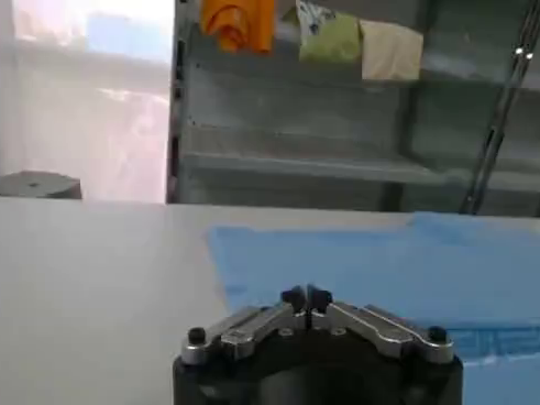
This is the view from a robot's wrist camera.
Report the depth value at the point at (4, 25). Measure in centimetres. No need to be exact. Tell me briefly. The point at (4, 25) appears at a camera distance of 129 centimetres.
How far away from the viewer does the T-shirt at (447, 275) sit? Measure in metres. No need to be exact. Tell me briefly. The camera is separated from the T-shirt at (447, 275) by 0.39 metres.
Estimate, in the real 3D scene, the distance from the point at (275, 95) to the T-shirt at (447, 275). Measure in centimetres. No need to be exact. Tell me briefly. The distance of the point at (275, 95) from the T-shirt at (447, 275) is about 109 centimetres.
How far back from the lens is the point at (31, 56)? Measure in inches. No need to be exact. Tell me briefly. From the viewpoint of this photo, the point at (31, 56) is 53 inches away.
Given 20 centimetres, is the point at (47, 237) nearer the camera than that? no
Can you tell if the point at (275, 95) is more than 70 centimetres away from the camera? yes
